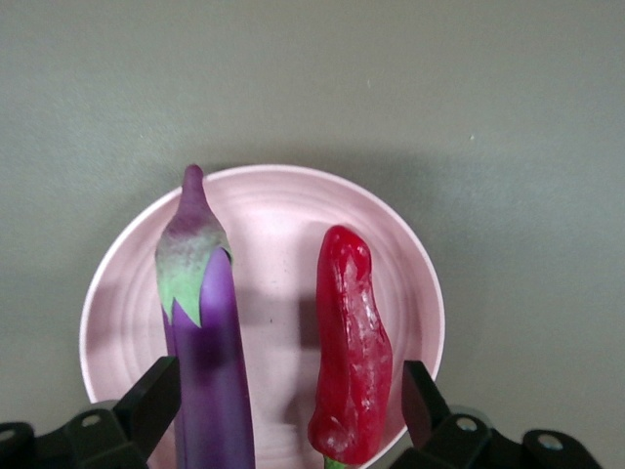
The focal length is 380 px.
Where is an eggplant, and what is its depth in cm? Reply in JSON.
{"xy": [210, 371], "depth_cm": 17.0}
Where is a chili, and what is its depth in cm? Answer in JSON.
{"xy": [352, 362], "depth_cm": 19.9}
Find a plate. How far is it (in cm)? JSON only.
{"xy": [272, 225], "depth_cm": 21.3}
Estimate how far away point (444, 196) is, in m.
0.236
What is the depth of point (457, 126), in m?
0.229
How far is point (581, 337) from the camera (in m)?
0.271
